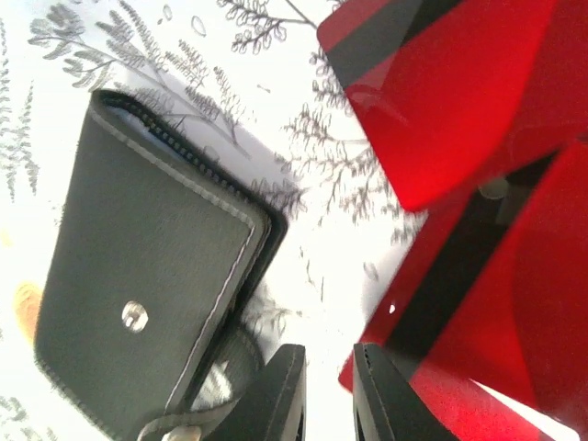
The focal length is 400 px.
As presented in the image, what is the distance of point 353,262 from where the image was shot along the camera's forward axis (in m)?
0.11

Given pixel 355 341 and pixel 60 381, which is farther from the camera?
pixel 60 381

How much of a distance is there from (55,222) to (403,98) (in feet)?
0.51

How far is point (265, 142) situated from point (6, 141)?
13.7cm

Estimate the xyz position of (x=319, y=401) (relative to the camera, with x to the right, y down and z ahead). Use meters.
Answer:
(0.008, 0.057, 0.122)

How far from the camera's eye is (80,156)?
0.424 ft

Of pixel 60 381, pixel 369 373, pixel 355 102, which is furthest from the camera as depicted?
pixel 60 381

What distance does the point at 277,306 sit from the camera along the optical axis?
4.84 inches

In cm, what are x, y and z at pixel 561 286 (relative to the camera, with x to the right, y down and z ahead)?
(5.7, 1.4, 7.9)

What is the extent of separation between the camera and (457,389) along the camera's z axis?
0.10 metres

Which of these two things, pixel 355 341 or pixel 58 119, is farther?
pixel 58 119

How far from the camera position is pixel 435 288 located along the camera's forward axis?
94 mm

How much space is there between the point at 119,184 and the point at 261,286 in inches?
2.03

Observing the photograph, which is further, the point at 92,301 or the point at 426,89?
the point at 92,301

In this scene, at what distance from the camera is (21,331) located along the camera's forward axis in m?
0.21

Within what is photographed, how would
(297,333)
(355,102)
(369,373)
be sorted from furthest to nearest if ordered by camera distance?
(297,333) → (355,102) → (369,373)

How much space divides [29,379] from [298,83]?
8.47 inches

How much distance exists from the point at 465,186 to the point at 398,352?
4.7cm

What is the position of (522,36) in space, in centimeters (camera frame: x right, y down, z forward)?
(4.6, -3.7, 7.5)

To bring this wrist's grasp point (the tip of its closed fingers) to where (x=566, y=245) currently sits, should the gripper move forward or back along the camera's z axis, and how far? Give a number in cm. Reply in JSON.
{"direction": "back", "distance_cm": 1.7}

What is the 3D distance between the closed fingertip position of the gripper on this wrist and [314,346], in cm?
2.5

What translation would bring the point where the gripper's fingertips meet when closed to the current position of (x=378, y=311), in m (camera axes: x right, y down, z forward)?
(0.013, -0.010, 0.010)

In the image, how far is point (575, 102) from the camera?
72 millimetres

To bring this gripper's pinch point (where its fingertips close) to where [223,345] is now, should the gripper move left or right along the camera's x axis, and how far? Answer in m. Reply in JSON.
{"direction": "left", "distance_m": 0.033}

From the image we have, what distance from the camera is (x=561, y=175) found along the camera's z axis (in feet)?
0.25

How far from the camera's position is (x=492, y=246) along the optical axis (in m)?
0.09

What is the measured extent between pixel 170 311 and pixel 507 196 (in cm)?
9.7
